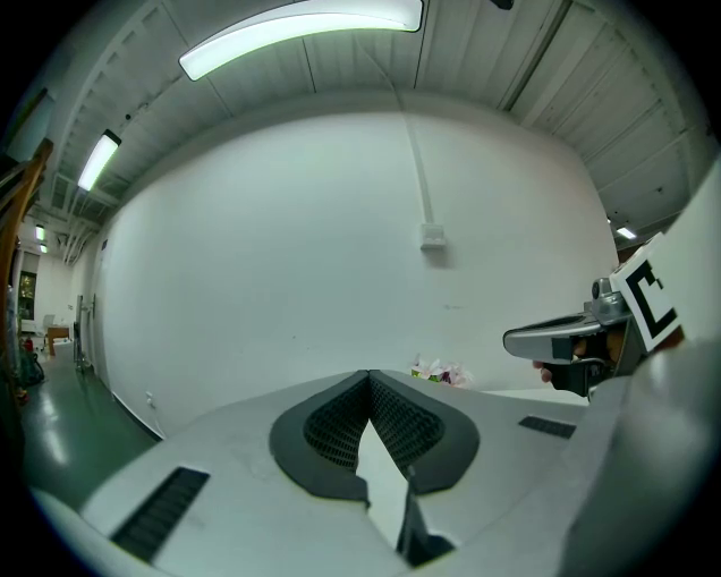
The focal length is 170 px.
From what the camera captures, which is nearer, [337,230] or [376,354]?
[376,354]

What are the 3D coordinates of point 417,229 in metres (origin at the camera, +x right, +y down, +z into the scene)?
(0.220, -0.227, 0.619)

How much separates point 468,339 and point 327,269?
0.585 m

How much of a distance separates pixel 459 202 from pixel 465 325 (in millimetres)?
515

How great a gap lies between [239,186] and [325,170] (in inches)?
18.30

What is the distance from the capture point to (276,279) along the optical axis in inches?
24.35

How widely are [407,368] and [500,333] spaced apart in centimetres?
40.0

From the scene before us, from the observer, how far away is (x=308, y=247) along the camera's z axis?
0.629 metres

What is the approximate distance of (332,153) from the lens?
692 millimetres

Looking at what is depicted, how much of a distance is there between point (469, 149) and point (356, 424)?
1.171 metres

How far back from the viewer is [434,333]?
1.856ft

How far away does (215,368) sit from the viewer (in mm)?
582

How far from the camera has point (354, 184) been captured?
0.659 meters

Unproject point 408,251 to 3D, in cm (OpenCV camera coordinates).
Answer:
(17.7, -13.8, 60.9)

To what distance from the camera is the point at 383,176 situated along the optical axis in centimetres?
65.8

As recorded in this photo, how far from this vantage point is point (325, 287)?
60.5cm

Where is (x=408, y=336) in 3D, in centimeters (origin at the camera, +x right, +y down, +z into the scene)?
(16.7, 16.6, 56.9)

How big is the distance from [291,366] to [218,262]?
0.570 metres

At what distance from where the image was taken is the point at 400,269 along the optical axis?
0.602 m
